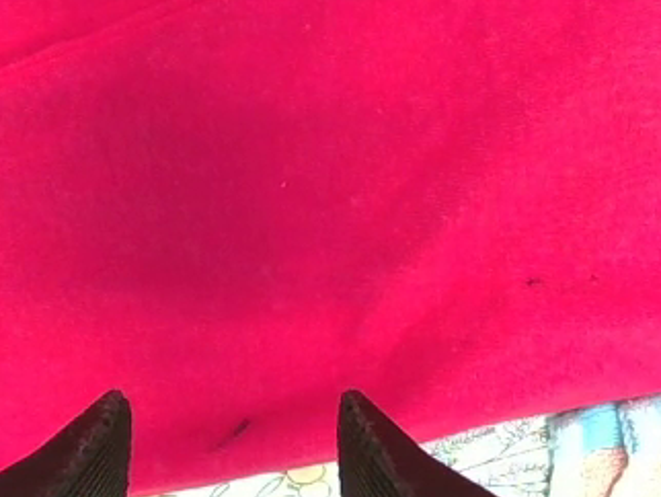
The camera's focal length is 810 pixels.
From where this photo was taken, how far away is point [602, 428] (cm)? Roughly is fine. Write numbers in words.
Twenty-one centimetres.
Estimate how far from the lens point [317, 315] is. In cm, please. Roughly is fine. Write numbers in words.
Nineteen centimetres.
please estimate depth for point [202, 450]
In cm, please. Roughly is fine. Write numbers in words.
Twenty centimetres.
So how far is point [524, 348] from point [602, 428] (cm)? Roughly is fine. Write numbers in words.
Three centimetres.
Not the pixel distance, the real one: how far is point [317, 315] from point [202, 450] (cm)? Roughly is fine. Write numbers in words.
Five centimetres.
